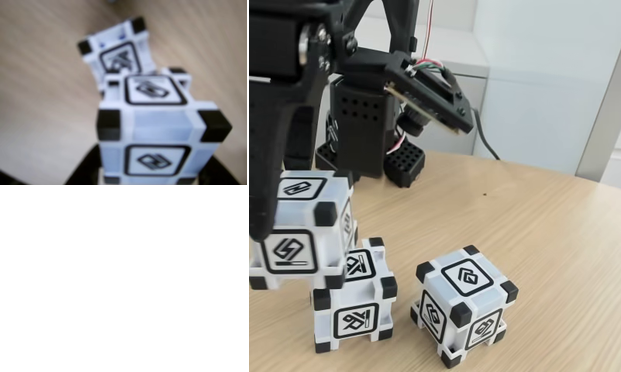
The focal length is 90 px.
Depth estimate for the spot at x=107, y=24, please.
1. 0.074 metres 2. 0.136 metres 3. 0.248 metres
2

